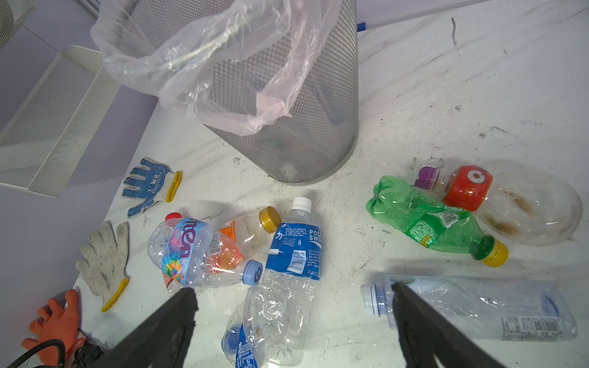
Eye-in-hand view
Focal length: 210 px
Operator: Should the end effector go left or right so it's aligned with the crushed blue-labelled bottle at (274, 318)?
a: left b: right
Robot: a: left
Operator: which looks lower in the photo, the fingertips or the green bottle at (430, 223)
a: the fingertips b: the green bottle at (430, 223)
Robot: a: the fingertips
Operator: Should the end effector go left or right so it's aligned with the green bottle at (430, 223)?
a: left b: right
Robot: b: right
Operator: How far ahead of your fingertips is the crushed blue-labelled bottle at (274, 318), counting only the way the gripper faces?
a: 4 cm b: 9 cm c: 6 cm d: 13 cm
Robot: b: 9 cm
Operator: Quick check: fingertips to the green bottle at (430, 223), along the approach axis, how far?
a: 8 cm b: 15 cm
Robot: b: 15 cm
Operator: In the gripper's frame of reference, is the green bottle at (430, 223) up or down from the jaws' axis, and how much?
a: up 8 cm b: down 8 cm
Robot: b: down 8 cm
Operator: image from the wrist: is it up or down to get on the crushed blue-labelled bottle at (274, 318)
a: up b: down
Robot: b: down
